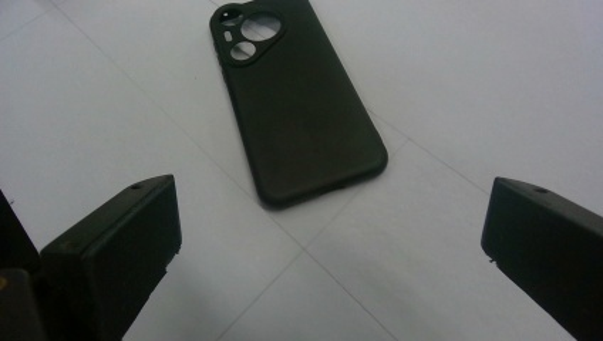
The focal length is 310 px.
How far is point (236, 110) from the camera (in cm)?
20.0
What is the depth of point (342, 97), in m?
0.196
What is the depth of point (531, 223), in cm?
7.7
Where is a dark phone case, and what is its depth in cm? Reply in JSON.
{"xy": [315, 149], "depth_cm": 18.3}
